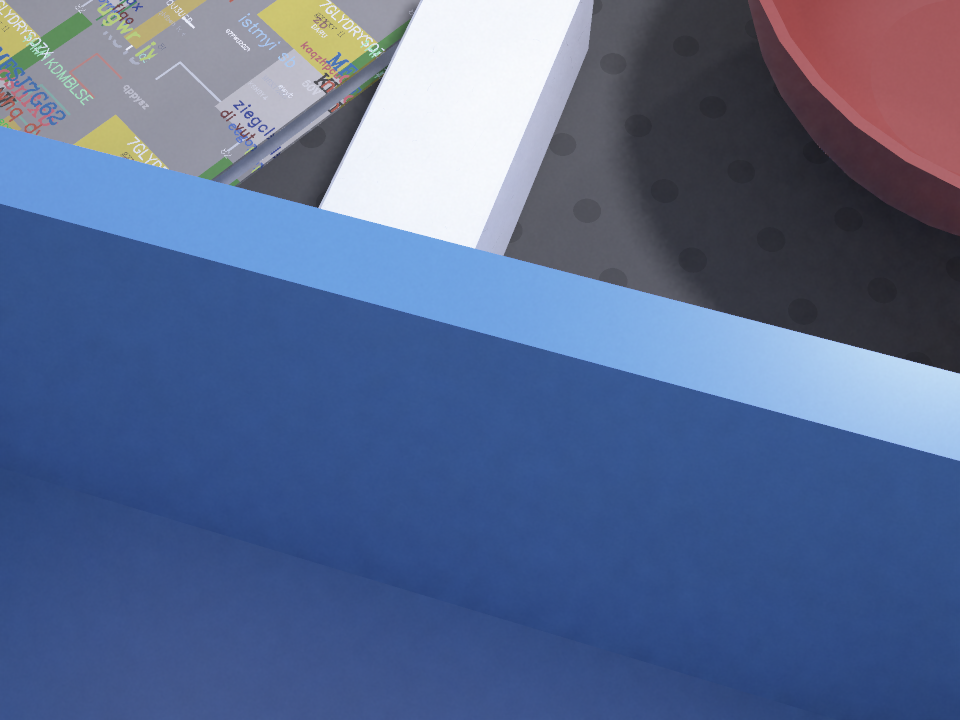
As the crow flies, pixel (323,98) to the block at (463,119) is 6.3 cm.
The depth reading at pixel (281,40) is 33.6 cm.
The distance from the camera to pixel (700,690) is 26.8 cm.
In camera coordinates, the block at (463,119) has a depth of 28.7 cm.
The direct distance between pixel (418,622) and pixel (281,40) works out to 17.7 cm.
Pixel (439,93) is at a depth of 29.0 cm.
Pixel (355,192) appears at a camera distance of 27.9 cm.
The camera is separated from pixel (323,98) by 33.2 cm.
